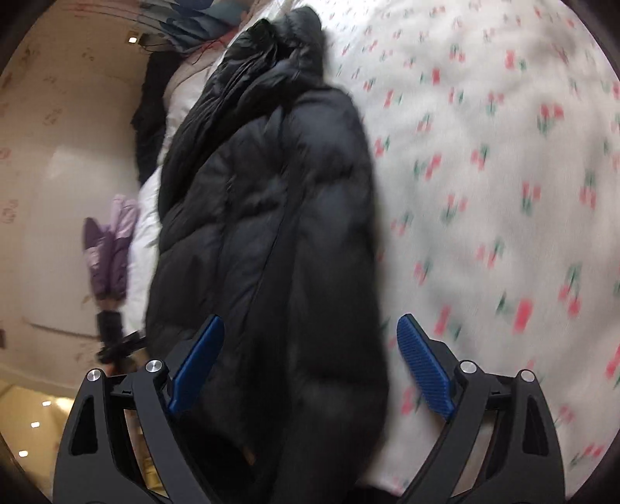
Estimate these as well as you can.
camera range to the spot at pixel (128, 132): 80 cm
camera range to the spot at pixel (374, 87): 15 cm
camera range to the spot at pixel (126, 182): 78 cm
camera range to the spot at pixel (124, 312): 52 cm
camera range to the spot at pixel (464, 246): 9 cm
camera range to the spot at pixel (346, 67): 18 cm
